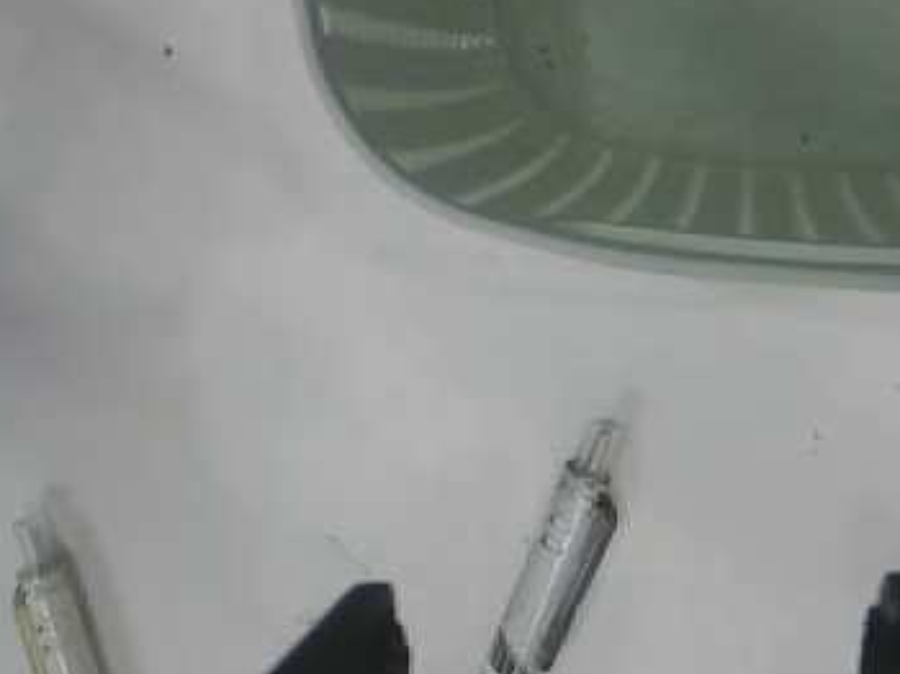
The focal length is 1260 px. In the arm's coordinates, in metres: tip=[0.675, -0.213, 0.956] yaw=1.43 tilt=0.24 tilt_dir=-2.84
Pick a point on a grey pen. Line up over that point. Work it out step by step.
Grey pen: pixel (577, 528)
Going straight down, the gripper lands at: (688, 315)
Offset right in the picture ≈ -0.024 m
Offset up in the picture ≈ -0.047 m
Picture right, in the arm's axes = (cos(yaw), sin(yaw)) = (cos(1.43), sin(1.43)) = (0.140, 0.990)
Picture up, in the arm's axes = (-sin(yaw), cos(yaw)) = (-0.990, 0.140)
Move = offset right * picture right + offset up * picture up = -0.024 * (0.140, 0.990) + (-0.047) * (-0.990, 0.140) = (0.043, -0.030) m
Target = tip + move = (0.675, -0.213) + (0.043, -0.030) = (0.718, -0.243) m
Distance to move = sqrt(0.043^2 + (-0.030)^2) = 0.052 m
Lined up before the move (within 0.02 m)? 0.052 >= 0.02, so no
